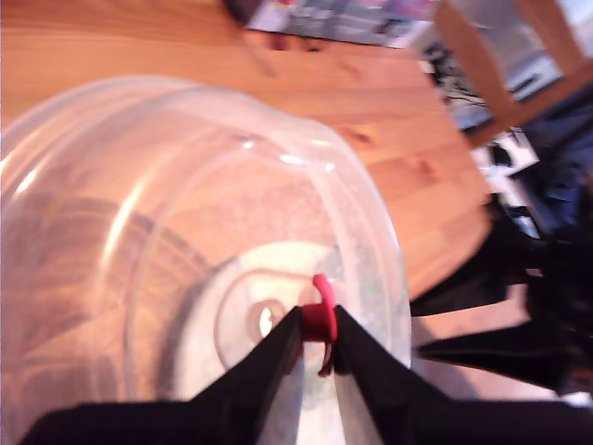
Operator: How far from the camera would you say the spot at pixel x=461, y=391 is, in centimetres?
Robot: about 39.3 centimetres
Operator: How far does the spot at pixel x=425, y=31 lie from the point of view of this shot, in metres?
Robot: about 1.212 metres
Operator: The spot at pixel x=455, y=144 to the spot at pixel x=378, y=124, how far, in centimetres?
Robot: about 17.6 centimetres
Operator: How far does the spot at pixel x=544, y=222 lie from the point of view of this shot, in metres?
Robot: about 3.003 metres
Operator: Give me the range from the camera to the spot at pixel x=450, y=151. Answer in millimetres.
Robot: about 594 millimetres
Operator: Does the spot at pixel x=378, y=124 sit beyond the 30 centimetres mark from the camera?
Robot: yes
